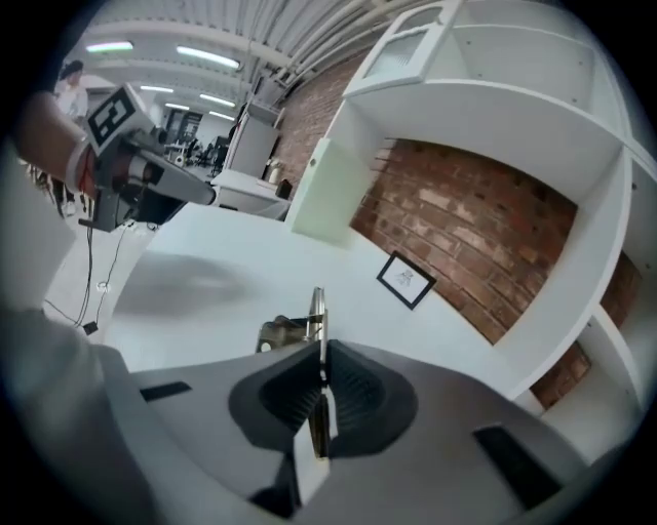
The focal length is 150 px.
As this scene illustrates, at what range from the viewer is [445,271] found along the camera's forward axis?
0.423 metres

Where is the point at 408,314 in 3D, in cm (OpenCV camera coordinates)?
(21.5, 14.2, 38.4)

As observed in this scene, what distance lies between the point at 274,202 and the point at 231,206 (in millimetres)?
304

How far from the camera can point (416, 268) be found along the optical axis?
40.6 centimetres

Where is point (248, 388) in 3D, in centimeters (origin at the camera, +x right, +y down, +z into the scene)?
(-3.1, 4.9, 4.5)

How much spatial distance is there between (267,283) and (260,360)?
0.203 meters

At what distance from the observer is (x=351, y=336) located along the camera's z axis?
0.238 meters

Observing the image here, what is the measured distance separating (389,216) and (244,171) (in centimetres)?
228.9

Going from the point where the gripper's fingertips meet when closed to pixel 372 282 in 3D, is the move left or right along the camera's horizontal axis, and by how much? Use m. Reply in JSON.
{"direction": "right", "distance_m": 0.135}

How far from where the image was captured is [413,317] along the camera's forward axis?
37.9cm

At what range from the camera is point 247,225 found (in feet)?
1.368

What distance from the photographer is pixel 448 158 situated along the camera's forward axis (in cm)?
40.5

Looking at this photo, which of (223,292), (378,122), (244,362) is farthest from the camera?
(378,122)

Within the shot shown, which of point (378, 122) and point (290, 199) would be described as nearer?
point (378, 122)

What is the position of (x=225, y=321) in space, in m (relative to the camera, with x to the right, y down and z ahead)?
(-0.132, 0.074, 0.166)

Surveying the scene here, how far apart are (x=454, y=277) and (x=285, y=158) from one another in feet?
6.468

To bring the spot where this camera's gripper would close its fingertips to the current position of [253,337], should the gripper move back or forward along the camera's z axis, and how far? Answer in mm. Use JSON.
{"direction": "forward", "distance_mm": 60}

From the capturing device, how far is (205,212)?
363 millimetres

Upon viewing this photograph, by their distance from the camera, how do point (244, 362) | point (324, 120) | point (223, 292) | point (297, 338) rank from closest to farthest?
point (244, 362)
point (297, 338)
point (223, 292)
point (324, 120)

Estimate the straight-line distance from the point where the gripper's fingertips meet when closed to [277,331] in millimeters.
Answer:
37

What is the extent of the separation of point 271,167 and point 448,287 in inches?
76.53

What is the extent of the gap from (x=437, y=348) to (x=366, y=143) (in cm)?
72.9

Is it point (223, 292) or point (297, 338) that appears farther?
point (223, 292)

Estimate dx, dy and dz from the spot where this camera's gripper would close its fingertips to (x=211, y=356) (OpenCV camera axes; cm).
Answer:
(-11.8, 4.6, 1.7)

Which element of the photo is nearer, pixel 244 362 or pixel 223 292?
pixel 244 362

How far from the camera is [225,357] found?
131 millimetres

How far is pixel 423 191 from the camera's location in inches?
19.05
